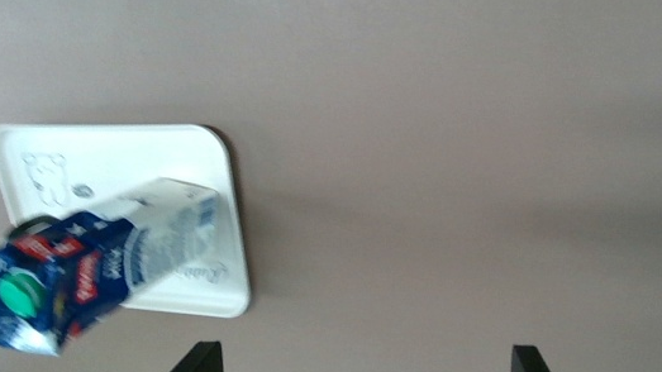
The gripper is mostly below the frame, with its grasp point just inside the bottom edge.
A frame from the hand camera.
The arm's lateral step to align the jaws with the green cap is 25.9 cm to the left.
From the viewpoint of this photo, the green cap is 34.2 cm away.
